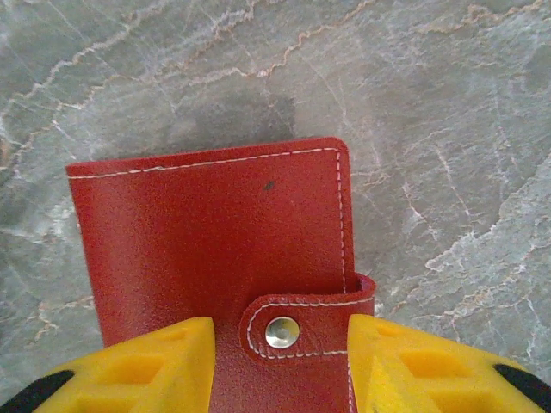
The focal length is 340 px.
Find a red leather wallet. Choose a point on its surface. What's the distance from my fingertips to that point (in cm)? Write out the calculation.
Where the fingertips would meet: pixel (280, 330), depth ≈ 9.3 cm
Red leather wallet: pixel (234, 236), depth ≈ 9.5 cm
Ahead = object depth - fingertip depth = 9.5 - 9.3 = 0.2 cm
Right of the fingertips ≈ -1.3 cm
Down from the fingertips ≈ -2.6 cm
Distance = √(ahead² + right² + down²) = √(0.2² + (-1.3)² + (-2.6)²) = 2.9 cm
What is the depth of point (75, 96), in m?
0.095
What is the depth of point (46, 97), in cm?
9.4
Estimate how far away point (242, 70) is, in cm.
9.8
